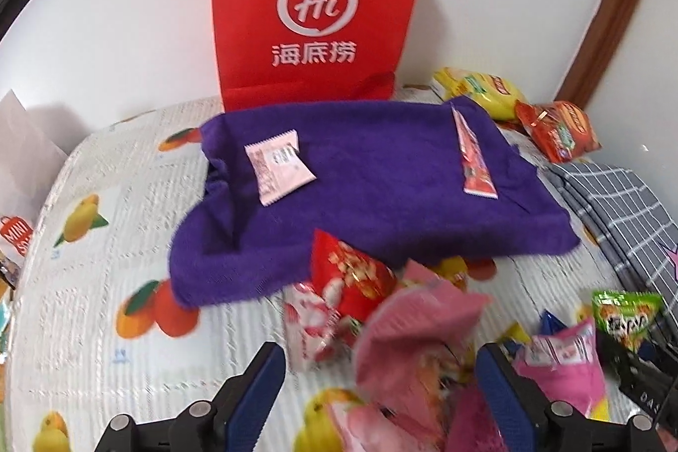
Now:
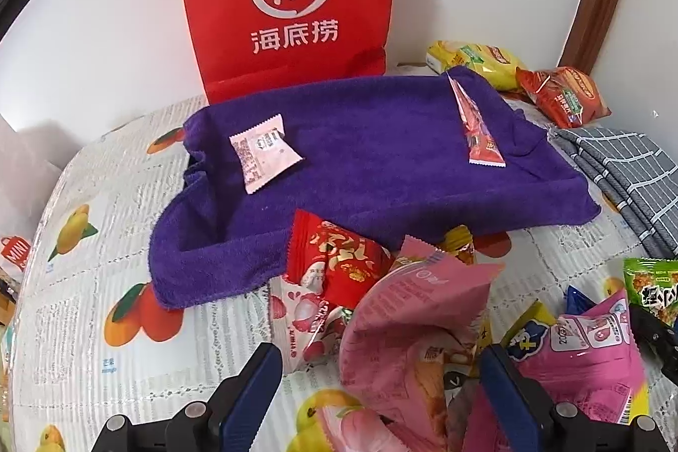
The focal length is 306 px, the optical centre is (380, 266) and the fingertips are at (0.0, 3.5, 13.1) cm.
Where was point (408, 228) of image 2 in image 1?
[410, 252]
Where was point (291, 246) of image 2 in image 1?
[312, 262]
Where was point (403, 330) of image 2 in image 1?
[409, 341]
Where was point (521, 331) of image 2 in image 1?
[500, 346]
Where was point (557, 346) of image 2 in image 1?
[530, 361]
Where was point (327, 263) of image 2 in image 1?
[344, 280]
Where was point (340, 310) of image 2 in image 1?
[349, 320]
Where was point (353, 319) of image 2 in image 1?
[367, 330]
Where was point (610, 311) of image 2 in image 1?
[577, 334]
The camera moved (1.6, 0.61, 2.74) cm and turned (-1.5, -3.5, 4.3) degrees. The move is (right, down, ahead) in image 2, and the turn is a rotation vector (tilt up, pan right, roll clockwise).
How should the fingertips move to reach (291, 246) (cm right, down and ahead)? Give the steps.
Match in image 1: (312, 262)
Lens distortion: small
With the camera's turn undone = (312, 262) rotated by (1.5, 3.5, -4.3) degrees = (331, 258)
Parallax in x = 331 - 291 = 40 px
Pixels from centre = 331 - 380 = -49 px
Depth = (focal length * move right - pixels from centre * move ahead) / parallax = (306 * 1.6 - (-49) * 2.74) / 40 = (489.6 - (-134.26)) / 40 = 623.86 / 40 = 15.6 cm
Right of the camera ~ -4.7 cm
Down from the camera ~ -1.1 cm
Offset = (right, down, depth) - fingertips = (-4.7, -1.1, 15.6) - (0.0, 3.5, 13.1) = (-4.7, -4.6, 2.5) cm
Between the fingers? no
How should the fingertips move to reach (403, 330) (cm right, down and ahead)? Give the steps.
Match in image 1: (409, 341)
Lens distortion: small
With the camera's turn undone = (409, 341) rotated by (1.5, 3.5, -4.3) degrees = (433, 330)
Parallax in x = 433 - 403 = 30 px
Pixels from centre = 433 - 380 = 53 px
Depth = (focal length * move right - pixels from centre * move ahead) / parallax = (306 * 1.6 - 53 * 2.74) / 30 = (489.6 - 145.22) / 30 = 344.38 / 30 = 11.5 cm
Right of the camera = (x - centre x) * depth / focal length = (403 - 380) * 11.5 / 306 = 0.9 cm
Down from the camera = (y - centre y) * depth / focal length = (330 - 266) * 11.5 / 306 = 2.4 cm
Offset = (right, down, depth) - fingertips = (0.9, 2.4, 11.5) - (0.0, 3.5, 13.1) = (0.9, -1.1, -1.6) cm
Between the fingers? maybe
